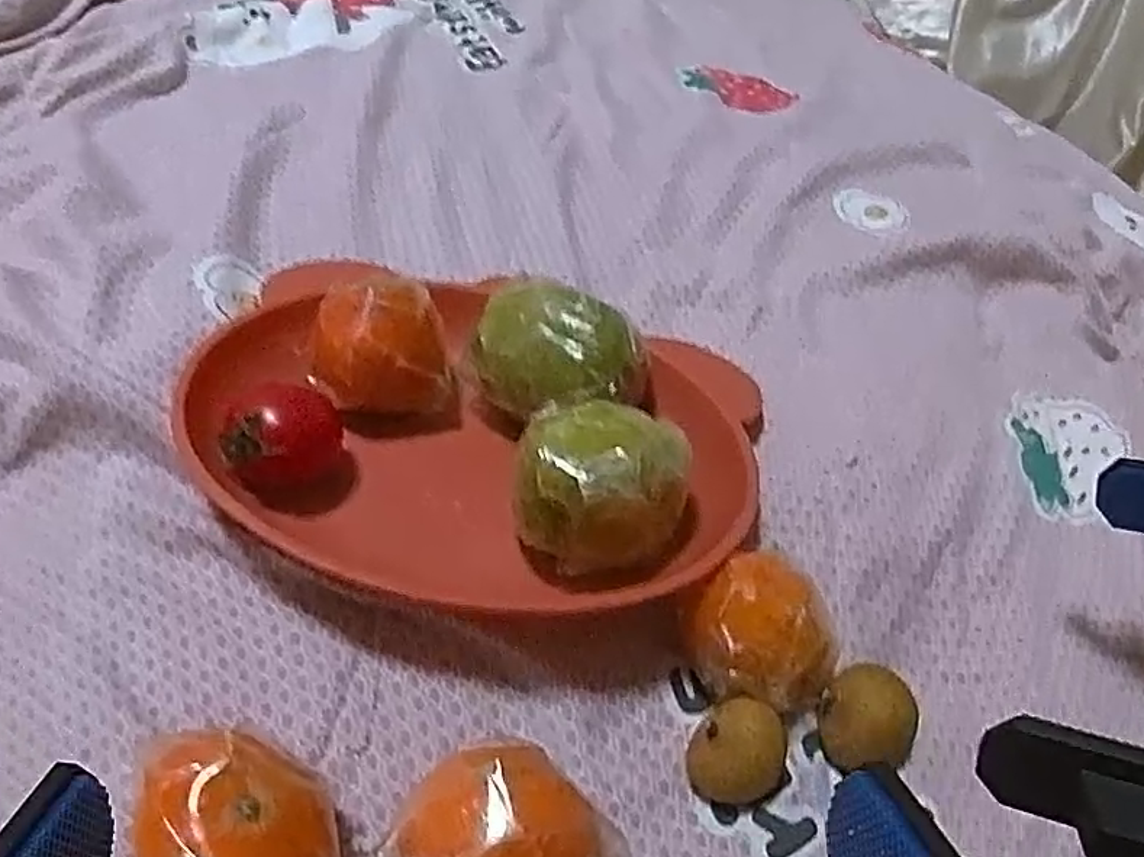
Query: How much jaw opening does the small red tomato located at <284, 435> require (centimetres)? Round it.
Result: 3 centimetres
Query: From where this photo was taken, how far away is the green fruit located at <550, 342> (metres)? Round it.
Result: 0.24 metres
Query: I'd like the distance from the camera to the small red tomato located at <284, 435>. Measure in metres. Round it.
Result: 0.22 metres
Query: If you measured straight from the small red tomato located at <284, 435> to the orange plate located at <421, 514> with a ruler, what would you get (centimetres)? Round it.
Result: 4 centimetres
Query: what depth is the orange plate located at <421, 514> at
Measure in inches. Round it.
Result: 9 inches
